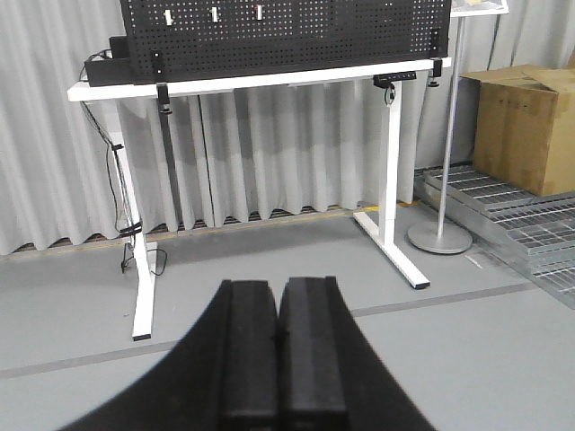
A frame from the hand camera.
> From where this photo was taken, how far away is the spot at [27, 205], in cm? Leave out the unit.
198.1
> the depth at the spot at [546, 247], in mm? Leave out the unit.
1688
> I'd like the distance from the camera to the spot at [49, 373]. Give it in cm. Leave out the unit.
137.3
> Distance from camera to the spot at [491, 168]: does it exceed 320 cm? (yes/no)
no
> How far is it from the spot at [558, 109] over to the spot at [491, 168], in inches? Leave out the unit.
17.6
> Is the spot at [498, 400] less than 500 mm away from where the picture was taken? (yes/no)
no
